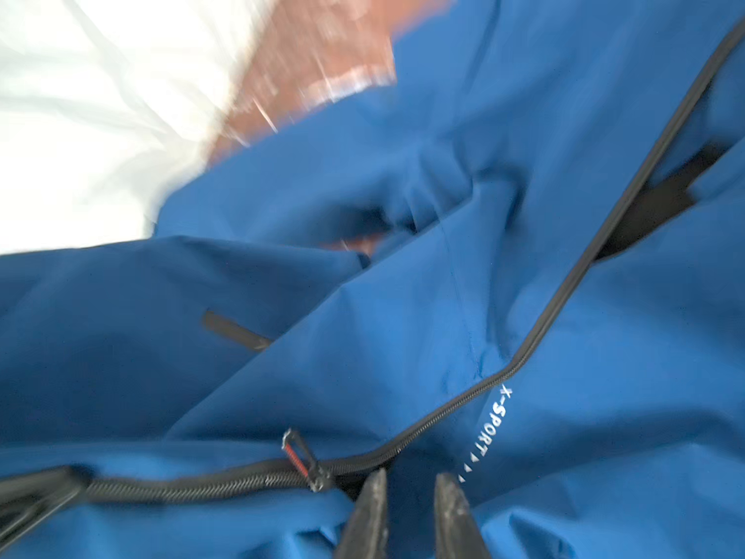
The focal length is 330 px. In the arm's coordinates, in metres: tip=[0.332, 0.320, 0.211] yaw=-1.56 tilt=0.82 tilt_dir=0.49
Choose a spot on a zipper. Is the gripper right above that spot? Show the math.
Zipper: at (558, 302)
Where the gripper would land: (499, 427)
Error right in the picture: about 0.044 m
Error up in the picture: about 0.072 m
Picture right, in the arm's axes = (cos(yaw), sin(yaw)) = (cos(-1.56), sin(-1.56)) = (0.011, -1.000)
Picture up, in the arm's axes = (-sin(yaw), cos(yaw)) = (1.000, 0.011)
Move = error right * picture right + error up * picture up = 0.044 * (0.011, -1.000) + 0.072 * (1.000, 0.011) = (0.072, -0.043) m
Target = tip + move = (0.332, 0.320) + (0.072, -0.043) = (0.404, 0.277) m
Length of the move = sqrt(0.072^2 + (-0.043)^2) = 0.084 m
Lined up (within 0.02 m)? 0.084 >= 0.02, so no
